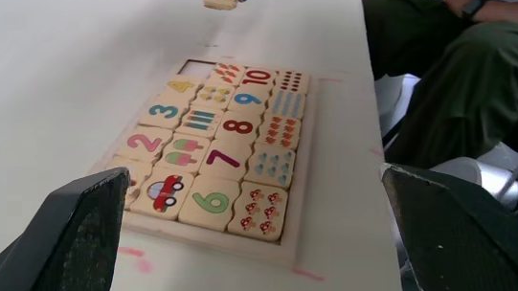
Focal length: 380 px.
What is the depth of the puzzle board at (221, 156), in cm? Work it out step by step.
Real size ≈ 12.7 cm
Edges: (117, 140), (306, 170)
Size in pixels = √((306 − 117)² + (170 − 140)²) = 191 px
Distance from the camera = focal length × real size ÷ size in pixels = 380 × 12.7 ÷ 191 = 25.3 cm
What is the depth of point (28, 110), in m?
0.289
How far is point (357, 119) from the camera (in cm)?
29.1
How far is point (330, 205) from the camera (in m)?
0.222
